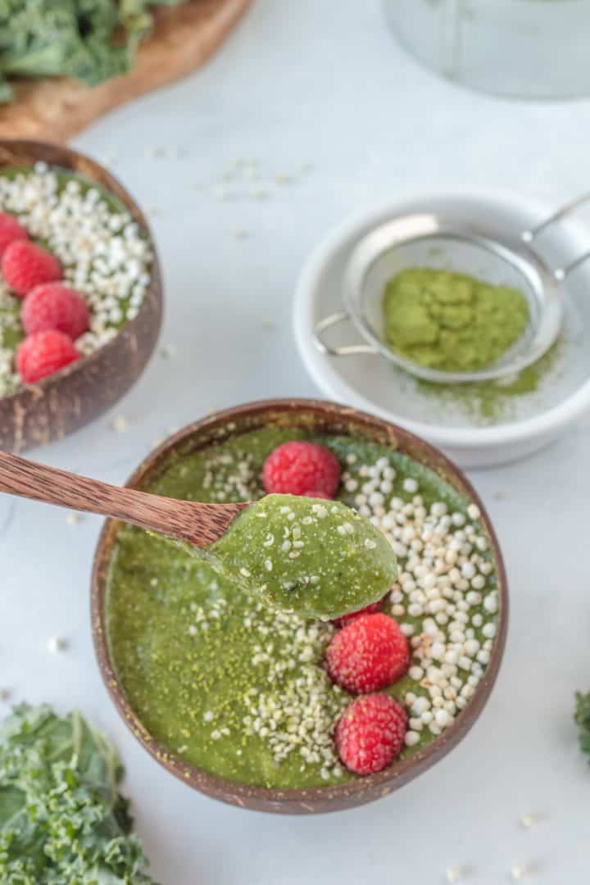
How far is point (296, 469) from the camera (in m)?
0.449
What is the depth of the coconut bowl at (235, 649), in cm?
42.4
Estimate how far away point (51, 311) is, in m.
0.487
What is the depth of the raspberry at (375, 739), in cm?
40.8
